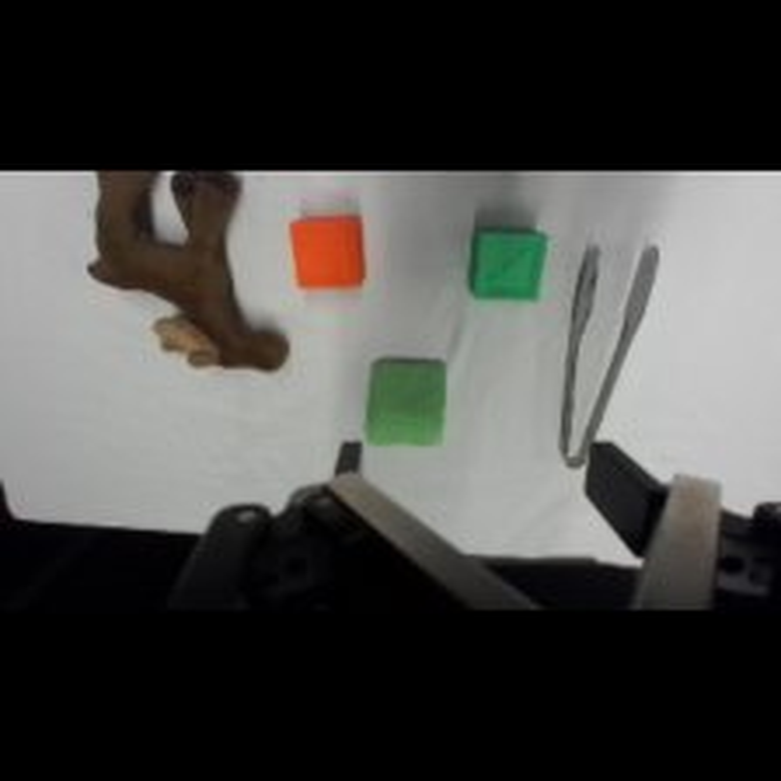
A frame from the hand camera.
Teleop here, how wide is the green block at (507, 263) so I can set the jaws? Give it in millimeters. Leave out the unit.
Answer: 58
distance from camera to the green block at (507, 263)? Give it in millimeters. Leave out the unit.
Answer: 355
